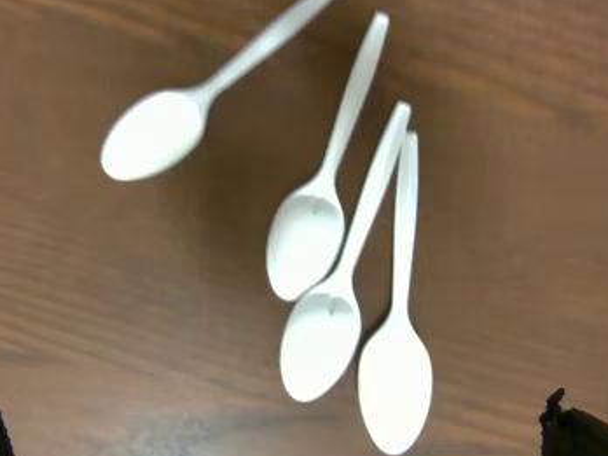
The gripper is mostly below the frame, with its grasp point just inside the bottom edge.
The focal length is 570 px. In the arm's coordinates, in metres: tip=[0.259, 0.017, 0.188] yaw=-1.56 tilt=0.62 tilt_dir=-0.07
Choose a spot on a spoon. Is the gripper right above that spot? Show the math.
Spoon: at (306, 231)
Where the gripper would land: (245, 365)
Offset right in the image: about 0.032 m
Offset up in the image: about 0.070 m
Image right, in the arm's axes = (cos(yaw), sin(yaw)) = (cos(-1.56), sin(-1.56)) = (0.011, -1.000)
Image up, in the arm's axes = (-sin(yaw), cos(yaw)) = (1.000, 0.011)
Move = offset right * image right + offset up * image up = 0.032 * (0.011, -1.000) + 0.070 * (1.000, 0.011) = (0.070, -0.031) m
Goal = tip + move = (0.259, 0.017) + (0.070, -0.031) = (0.329, -0.014) m
Length of the move = sqrt(0.070^2 + (-0.031)^2) = 0.077 m
Lined up (within 0.02 m)? 0.077 >= 0.02, so no
